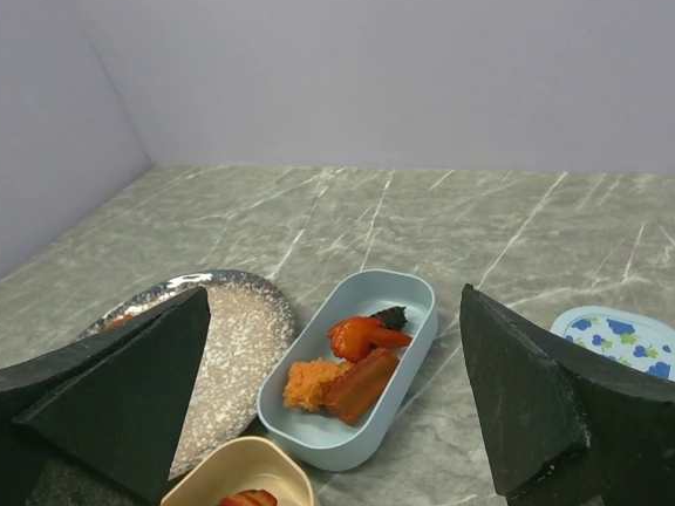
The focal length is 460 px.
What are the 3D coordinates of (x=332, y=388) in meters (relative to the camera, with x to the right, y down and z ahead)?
(-0.004, 0.110, 0.378)

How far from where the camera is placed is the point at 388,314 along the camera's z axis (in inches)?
16.94

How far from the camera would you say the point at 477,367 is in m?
0.128

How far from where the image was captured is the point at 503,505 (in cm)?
10.7

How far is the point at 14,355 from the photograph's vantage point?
0.572 meters

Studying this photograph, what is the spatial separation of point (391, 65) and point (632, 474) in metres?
0.624

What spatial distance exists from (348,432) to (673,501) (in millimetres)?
342

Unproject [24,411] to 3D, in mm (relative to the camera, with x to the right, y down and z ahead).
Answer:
(-45, 23, 68)

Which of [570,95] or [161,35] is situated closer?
[570,95]

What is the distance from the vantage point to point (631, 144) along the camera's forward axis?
0.539 m

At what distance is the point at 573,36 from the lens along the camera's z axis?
49.9 centimetres

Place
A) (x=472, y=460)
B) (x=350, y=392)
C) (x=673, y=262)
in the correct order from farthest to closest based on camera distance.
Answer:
(x=673, y=262) > (x=350, y=392) > (x=472, y=460)

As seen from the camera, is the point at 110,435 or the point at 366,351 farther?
the point at 366,351

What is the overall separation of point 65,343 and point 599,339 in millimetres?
581

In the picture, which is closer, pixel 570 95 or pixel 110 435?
pixel 110 435

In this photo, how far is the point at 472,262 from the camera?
19.71 inches

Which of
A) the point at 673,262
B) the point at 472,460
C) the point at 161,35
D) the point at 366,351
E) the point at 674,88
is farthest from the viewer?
the point at 161,35

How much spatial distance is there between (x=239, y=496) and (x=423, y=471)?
0.132 m

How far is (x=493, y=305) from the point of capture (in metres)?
0.122

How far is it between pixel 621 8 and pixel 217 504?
0.600 meters

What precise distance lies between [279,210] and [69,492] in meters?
0.622

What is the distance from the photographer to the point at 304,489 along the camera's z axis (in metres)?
0.330

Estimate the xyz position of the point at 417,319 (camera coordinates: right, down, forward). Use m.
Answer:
(0.078, 0.064, 0.449)
